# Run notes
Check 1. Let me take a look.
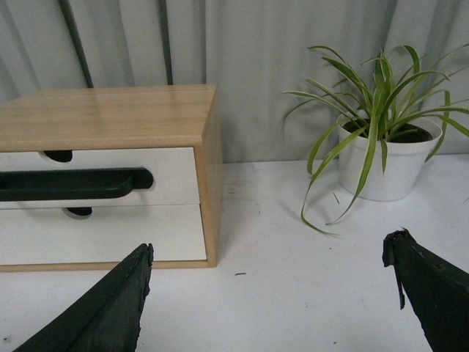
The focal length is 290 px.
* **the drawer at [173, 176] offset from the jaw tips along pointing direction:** 8.9 in
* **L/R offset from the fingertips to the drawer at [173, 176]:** 3.2 in left
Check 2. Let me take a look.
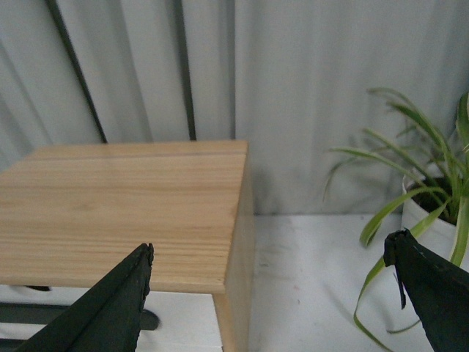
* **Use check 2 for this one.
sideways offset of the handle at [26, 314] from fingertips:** 7.8 in left
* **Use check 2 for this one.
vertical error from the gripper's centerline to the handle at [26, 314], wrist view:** 6.6 in down
